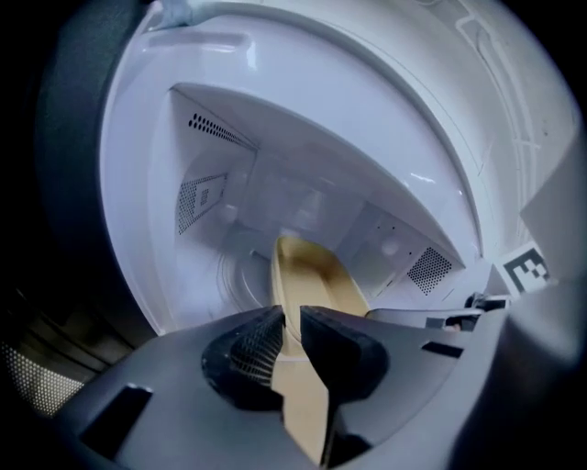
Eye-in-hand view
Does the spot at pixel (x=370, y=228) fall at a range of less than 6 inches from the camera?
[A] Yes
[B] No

B

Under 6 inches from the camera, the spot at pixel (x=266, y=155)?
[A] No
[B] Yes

A

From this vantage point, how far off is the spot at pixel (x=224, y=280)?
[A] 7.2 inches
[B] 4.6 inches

A

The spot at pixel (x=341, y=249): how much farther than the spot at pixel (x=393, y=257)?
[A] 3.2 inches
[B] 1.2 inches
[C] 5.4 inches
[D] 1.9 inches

C

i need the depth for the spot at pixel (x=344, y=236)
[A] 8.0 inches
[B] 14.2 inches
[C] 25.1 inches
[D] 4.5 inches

B

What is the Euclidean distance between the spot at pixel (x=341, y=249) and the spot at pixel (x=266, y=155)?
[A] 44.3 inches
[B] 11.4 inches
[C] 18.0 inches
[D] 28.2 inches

B

